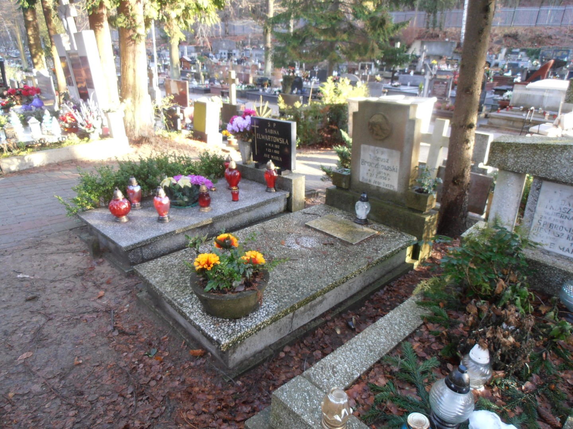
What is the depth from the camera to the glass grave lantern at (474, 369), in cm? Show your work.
Edge pixels: (477, 343), (477, 389)
Real size across the line of sight ≈ 21.3 cm
Size in the image = 389 − 343 = 46 px
Focal length ≈ 400 px
Depth = focal length × real size / size in the image = 400 × 21.3 / 46 = 185.2 cm
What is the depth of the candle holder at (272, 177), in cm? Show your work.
Edge pixels: (270, 160), (270, 192)
Real size across the line of sight ≈ 31.9 cm
Size in the image = 192 − 160 = 32 px
Depth = focal length × real size / size in the image = 400 × 31.9 / 32 = 398.8 cm
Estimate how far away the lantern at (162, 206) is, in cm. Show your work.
Edge pixels: (160, 186), (160, 222)
Real size across the line of sight ≈ 29.4 cm
Size in the image = 222 − 186 = 36 px
Depth = focal length × real size / size in the image = 400 × 29.4 / 36 = 326.7 cm
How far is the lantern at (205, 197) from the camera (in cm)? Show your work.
Edge pixels: (204, 184), (204, 211)
Real size across the line of sight ≈ 24.6 cm
Size in the image = 211 − 184 = 27 px
Depth = focal length × real size / size in the image = 400 × 24.6 / 27 = 364.4 cm
